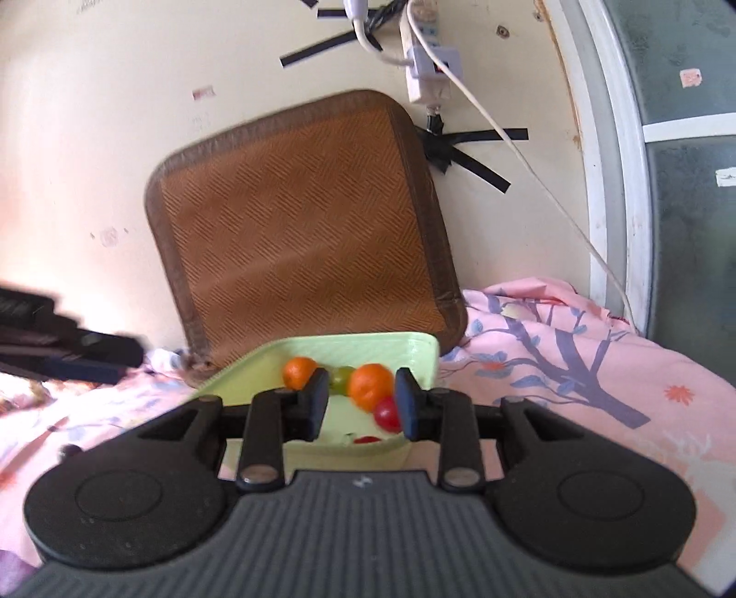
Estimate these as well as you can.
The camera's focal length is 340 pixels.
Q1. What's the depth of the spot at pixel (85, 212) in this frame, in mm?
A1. Approximately 411 millimetres.

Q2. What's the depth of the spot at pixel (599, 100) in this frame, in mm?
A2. Approximately 354 millimetres.

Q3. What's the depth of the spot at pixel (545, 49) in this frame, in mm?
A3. Approximately 380 millimetres.

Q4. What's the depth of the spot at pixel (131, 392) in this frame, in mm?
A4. Approximately 368 millimetres.

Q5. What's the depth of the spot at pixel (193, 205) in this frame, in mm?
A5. Approximately 407 millimetres.

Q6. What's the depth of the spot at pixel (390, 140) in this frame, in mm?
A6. Approximately 394 millimetres.

